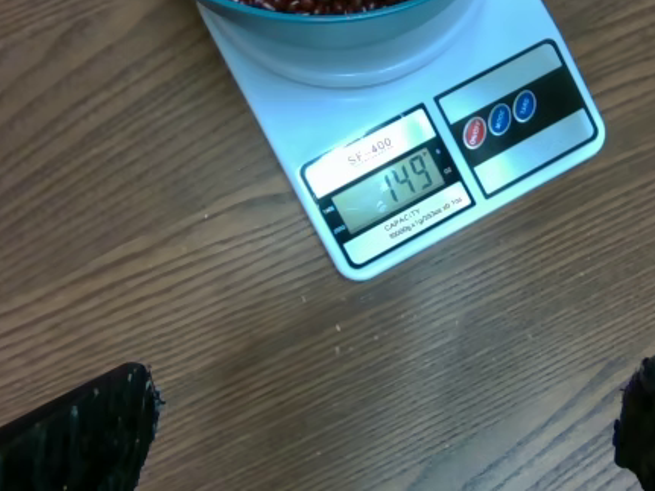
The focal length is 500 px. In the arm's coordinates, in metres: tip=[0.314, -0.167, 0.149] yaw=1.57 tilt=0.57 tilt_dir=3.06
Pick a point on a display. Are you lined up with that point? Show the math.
Display: at (406, 180)
Going straight down, the gripper lands at: (378, 321)
Error right in the picture: about 0.012 m
Error up in the picture: about 0.069 m
Picture right, in the arm's axes = (cos(yaw), sin(yaw)) = (cos(1.57), sin(1.57)) = (0.001, 1.000)
Picture up, in the arm's axes = (-sin(yaw), cos(yaw)) = (-1.000, 0.001)
Move = error right * picture right + error up * picture up = 0.012 * (0.001, 1.000) + 0.069 * (-1.000, 0.001) = (-0.069, 0.012) m
Goal = tip + move = (0.314, -0.167) + (-0.069, 0.012) = (0.245, -0.155) m
Distance to move = sqrt((-0.069)^2 + 0.012^2) = 0.070 m
Lined up (within 0.02 m)? 0.070 >= 0.02, so no
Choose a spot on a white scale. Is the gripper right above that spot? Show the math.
White scale: at (420, 125)
Going straight down, the gripper lands at: (378, 321)
Error right in the picture: about 0.019 m
Error up in the picture: about 0.095 m
Picture right, in the arm's axes = (cos(yaw), sin(yaw)) = (cos(1.57), sin(1.57)) = (0.001, 1.000)
Picture up, in the arm's axes = (-sin(yaw), cos(yaw)) = (-1.000, 0.001)
Move = error right * picture right + error up * picture up = 0.019 * (0.001, 1.000) + 0.095 * (-1.000, 0.001) = (-0.095, 0.019) m
Goal = tip + move = (0.314, -0.167) + (-0.095, 0.019) = (0.219, -0.148) m
Distance to move = sqrt((-0.095)^2 + 0.019^2) = 0.097 m
Lined up (within 0.02 m)? 0.097 >= 0.02, so no
